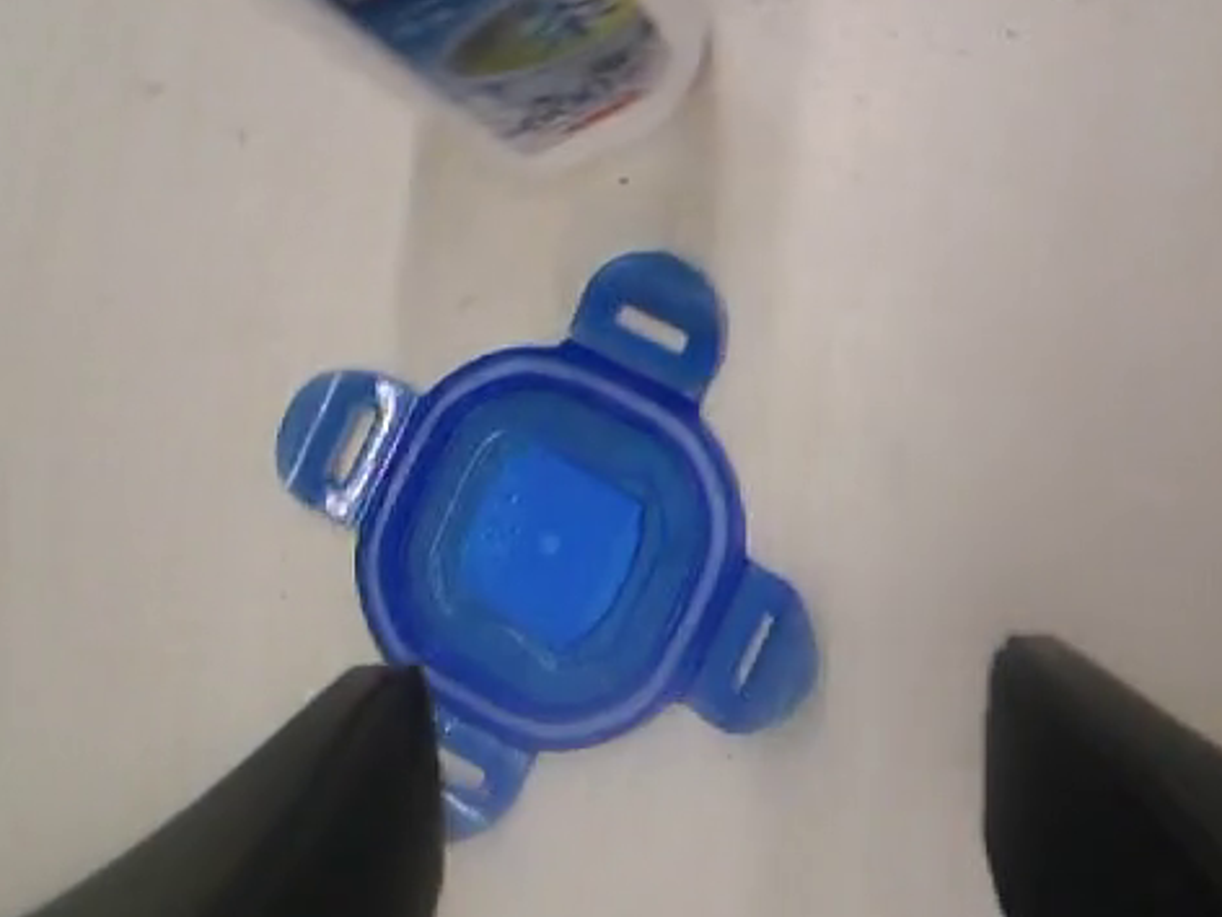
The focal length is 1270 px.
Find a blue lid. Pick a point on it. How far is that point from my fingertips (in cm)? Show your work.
Where the fingertips would meet: at (711, 801), depth ≈ 12.0 cm
Blue lid: at (547, 514), depth ≈ 27.9 cm
Ahead = object depth − fingertip depth = 27.9 − 12.0 = 15.9 cm
Right of the fingertips ≈ -3.4 cm
Down from the fingertips ≈ -2.0 cm
Distance = √(ahead² + right² + down²) = √(15.9² + (-3.4)² + (-2.0)²) = 16.4 cm
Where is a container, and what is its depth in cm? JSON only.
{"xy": [547, 16], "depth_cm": 21.3}
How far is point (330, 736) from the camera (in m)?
0.10
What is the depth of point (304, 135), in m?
0.30
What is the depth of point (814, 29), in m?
0.28
